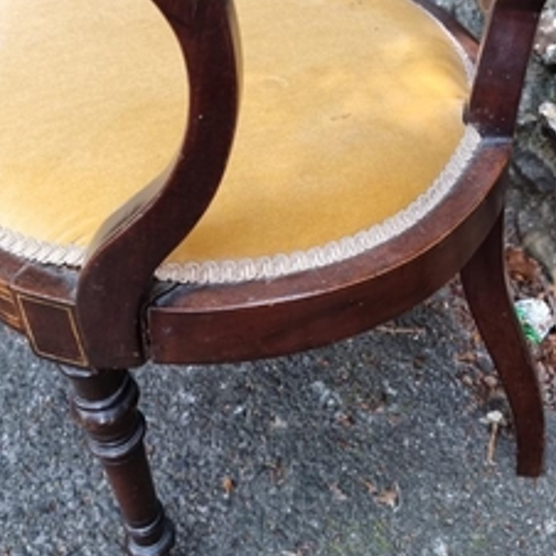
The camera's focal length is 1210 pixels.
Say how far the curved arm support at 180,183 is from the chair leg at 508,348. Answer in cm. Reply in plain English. ~48.2 centimeters
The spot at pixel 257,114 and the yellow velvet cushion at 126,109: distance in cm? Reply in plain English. About 10.3 centimeters apart.
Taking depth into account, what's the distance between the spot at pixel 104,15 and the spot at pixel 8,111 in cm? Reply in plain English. About 15.1 centimeters apart.
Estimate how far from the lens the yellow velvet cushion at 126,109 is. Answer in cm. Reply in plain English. The depth is 95.3 centimeters.
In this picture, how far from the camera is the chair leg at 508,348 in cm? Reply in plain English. It's about 116.0 centimeters away.
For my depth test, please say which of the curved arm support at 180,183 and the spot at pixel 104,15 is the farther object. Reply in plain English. The farther one is the spot at pixel 104,15.
